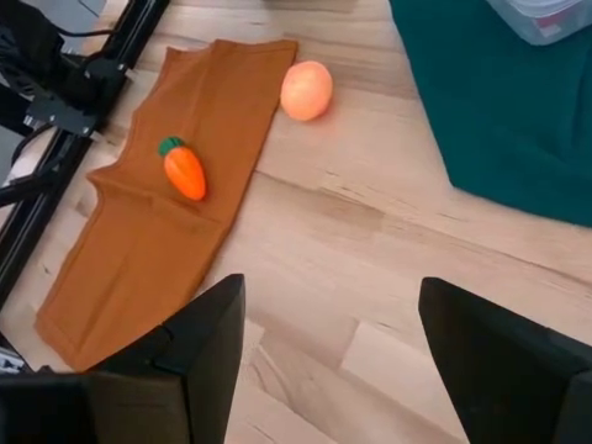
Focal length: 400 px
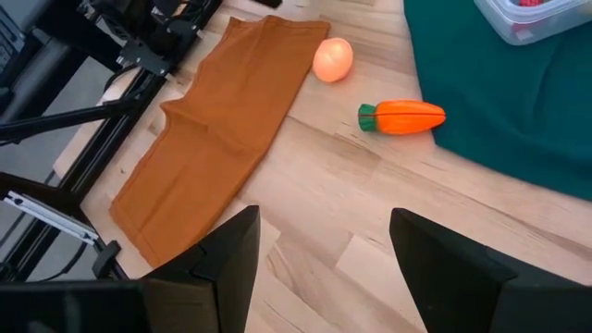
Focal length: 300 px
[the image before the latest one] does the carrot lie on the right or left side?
Left.
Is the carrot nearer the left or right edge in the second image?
Right.
